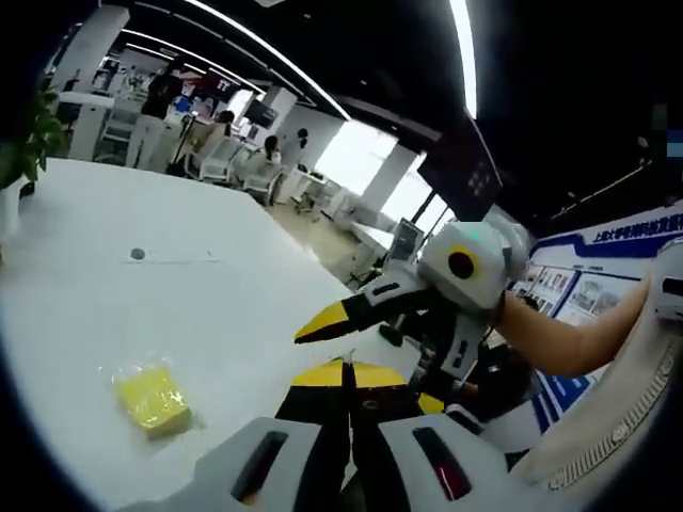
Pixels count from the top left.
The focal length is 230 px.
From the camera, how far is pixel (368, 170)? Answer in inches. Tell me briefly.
It's 201.0 inches away.

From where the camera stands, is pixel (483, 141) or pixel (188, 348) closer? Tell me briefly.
Should be pixel (188, 348).

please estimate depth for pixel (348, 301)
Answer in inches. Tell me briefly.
Estimated at 7.5 inches.

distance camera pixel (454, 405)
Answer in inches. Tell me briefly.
It's roughly 30.5 inches from the lens.

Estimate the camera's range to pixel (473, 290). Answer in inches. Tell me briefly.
Maybe 6.1 inches.

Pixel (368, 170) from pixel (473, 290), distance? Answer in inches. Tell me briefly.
They're about 212.0 inches apart.

